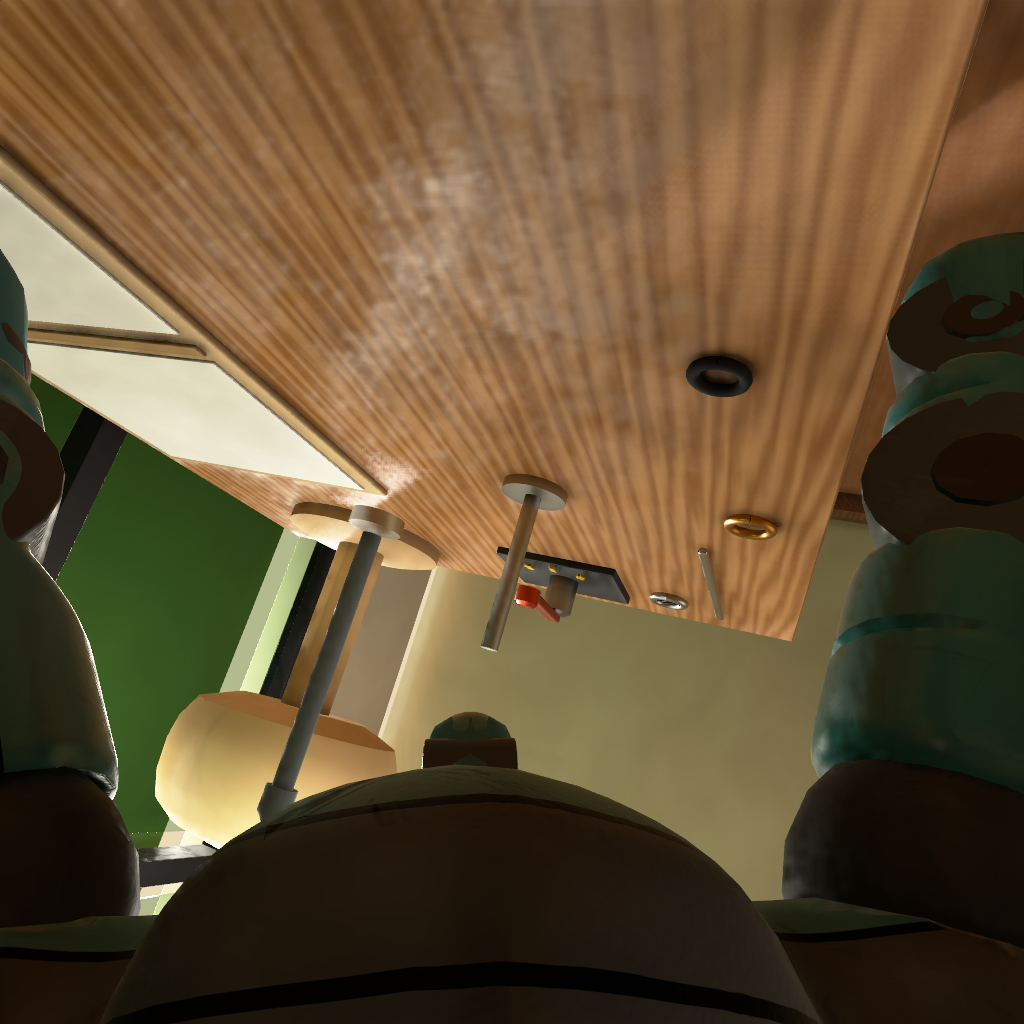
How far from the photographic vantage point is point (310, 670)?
3.291 feet

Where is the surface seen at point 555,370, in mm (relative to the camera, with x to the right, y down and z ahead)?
(28, -92, 471)

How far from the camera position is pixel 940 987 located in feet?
0.145

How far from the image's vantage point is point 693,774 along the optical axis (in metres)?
2.240

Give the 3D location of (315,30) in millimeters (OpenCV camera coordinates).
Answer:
(-75, -185, 276)

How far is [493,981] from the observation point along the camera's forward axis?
0.026 m

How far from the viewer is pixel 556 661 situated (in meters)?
2.494

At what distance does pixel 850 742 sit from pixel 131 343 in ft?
2.161

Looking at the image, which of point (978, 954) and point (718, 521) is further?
point (718, 521)

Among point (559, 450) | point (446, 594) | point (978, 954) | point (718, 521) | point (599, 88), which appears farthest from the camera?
point (446, 594)

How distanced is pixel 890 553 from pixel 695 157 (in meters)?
0.257

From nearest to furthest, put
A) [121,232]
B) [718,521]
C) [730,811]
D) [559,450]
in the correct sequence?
[121,232] → [559,450] → [718,521] → [730,811]

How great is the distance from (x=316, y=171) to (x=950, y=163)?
110.1 cm

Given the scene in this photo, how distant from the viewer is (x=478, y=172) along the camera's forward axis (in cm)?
32.3

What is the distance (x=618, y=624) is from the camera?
247.9 cm

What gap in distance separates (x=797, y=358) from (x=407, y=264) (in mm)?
220

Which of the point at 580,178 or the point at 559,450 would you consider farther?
the point at 559,450

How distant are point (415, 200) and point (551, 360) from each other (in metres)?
0.141

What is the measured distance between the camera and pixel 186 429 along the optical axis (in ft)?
2.641

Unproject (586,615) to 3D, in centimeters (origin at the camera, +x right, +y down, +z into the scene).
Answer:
(26.1, 36.3, 252.3)

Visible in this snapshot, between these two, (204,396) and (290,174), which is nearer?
(290,174)

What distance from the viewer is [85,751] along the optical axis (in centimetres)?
6.0

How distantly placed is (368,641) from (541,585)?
133.7cm
